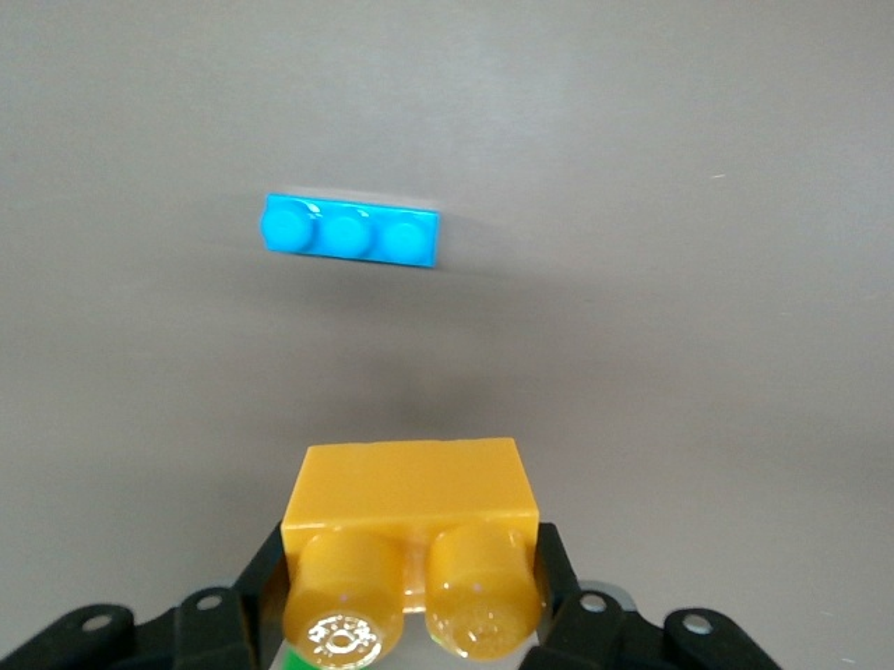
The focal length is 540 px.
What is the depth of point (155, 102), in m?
0.313
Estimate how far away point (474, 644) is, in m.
0.121
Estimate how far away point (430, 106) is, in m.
0.318
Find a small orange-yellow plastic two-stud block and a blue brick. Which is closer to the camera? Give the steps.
Small orange-yellow plastic two-stud block: at (398, 526), depth ≈ 13.0 cm
Blue brick: at (309, 226), depth ≈ 28.8 cm
Comparison: 13.0 < 28.8
Answer: small orange-yellow plastic two-stud block
